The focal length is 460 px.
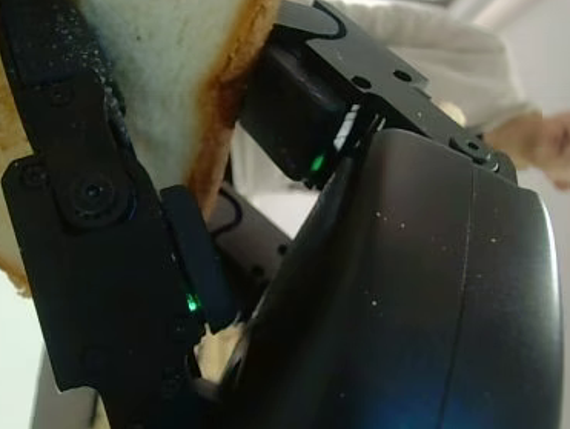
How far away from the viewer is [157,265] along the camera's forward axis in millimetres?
69

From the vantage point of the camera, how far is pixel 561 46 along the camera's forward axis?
115.61 inches

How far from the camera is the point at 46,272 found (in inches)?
2.60

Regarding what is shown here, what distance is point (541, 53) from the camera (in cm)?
305.2

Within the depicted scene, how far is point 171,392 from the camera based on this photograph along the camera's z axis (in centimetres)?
6.5

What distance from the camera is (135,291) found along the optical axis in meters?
0.067

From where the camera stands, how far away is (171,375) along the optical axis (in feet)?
0.214

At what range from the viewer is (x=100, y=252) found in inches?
2.67
